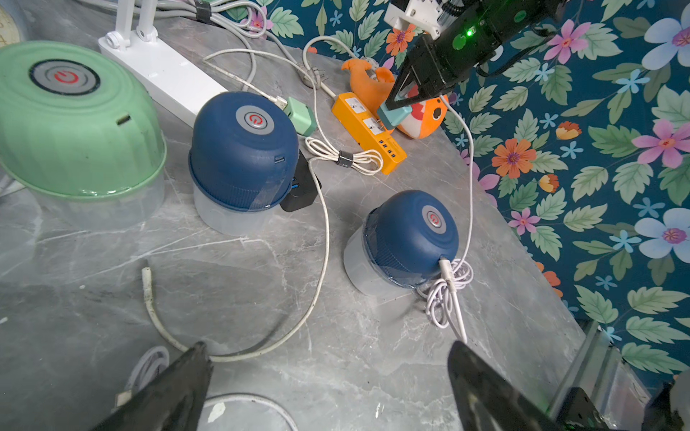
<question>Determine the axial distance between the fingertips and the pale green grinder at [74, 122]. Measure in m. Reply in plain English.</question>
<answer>0.080 metres or so.</answer>
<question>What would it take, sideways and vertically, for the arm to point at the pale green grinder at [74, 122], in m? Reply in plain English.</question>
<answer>0.144 metres left and 0.072 metres up in the tool frame.</answer>
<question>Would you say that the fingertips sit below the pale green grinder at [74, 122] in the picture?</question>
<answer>Yes.</answer>
